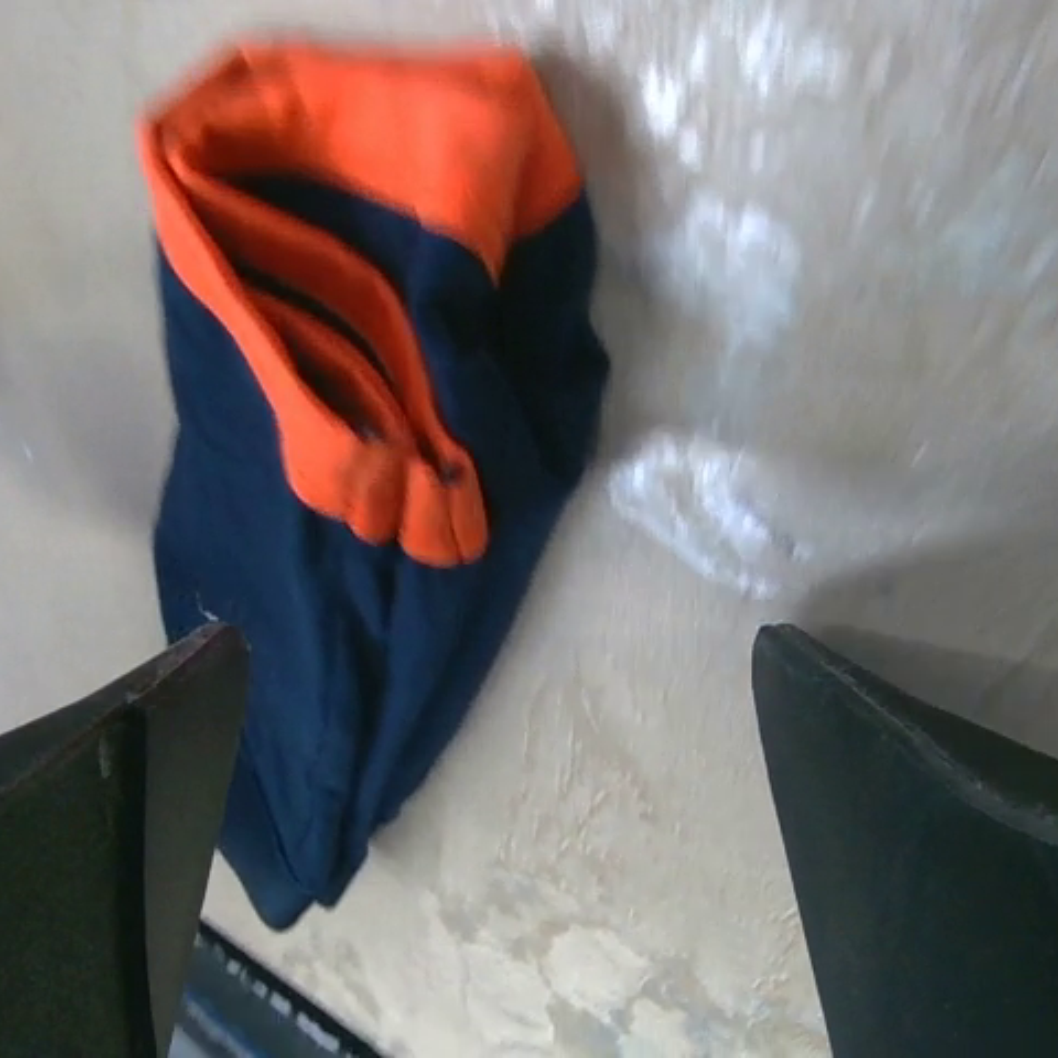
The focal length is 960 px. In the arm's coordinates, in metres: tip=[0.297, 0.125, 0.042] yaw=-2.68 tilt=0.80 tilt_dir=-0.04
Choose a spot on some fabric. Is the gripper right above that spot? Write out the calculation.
Fabric: at (364, 181)
Spot straight below the gripper: (622, 561)
Gap right in the picture ~ -0.039 m
Gap up in the picture ~ 0.063 m
Picture right, in the arm's axes = (cos(yaw), sin(yaw)) = (cos(-2.68), sin(-2.68)) = (-0.895, -0.445)
Picture up, in the arm's axes = (-sin(yaw), cos(yaw)) = (0.445, -0.895)
Move = gap right * picture right + gap up * picture up = -0.039 * (-0.895, -0.445) + 0.063 * (0.445, -0.895) = (0.063, -0.039) m
Goal = tip + move = (0.297, 0.125) + (0.063, -0.039) = (0.360, 0.086) m
Distance to move = sqrt(0.063**2 + (-0.039)**2) = 0.074 m
Lined up (within 0.02 m)? 0.074 >= 0.02, so no
